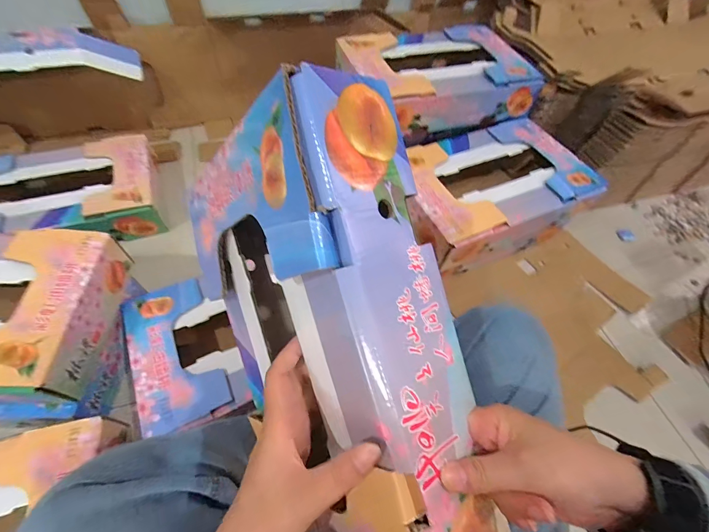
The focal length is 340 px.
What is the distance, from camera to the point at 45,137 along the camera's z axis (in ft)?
3.078

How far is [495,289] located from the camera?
2.527ft

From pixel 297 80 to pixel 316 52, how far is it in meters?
0.863

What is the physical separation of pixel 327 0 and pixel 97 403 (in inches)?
74.35

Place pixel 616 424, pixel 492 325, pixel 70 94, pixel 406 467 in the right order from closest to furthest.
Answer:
pixel 406 467 → pixel 492 325 → pixel 616 424 → pixel 70 94

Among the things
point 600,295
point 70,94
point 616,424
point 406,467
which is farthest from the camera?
point 70,94

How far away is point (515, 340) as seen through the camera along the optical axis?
0.414 metres

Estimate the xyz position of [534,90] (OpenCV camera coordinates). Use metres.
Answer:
(0.391, -0.382, 0.741)

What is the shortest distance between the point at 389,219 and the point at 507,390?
27.4 centimetres

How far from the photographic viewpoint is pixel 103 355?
0.558 m

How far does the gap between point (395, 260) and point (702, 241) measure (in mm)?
1098

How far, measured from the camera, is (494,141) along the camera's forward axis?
750 mm

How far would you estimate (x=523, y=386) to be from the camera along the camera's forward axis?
39.1 centimetres

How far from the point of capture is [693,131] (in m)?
0.751

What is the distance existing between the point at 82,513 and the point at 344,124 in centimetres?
38.3

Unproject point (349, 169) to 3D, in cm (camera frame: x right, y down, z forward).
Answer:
(-0.3, -6.3, 22.4)

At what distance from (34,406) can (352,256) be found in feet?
1.869

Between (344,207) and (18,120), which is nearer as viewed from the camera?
(344,207)

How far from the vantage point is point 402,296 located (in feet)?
0.780

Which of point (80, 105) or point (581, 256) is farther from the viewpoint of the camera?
point (80, 105)

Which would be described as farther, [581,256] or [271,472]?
[581,256]

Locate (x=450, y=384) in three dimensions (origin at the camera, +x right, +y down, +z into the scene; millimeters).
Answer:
(71, 89, 255)

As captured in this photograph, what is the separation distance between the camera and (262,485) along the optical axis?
0.220m
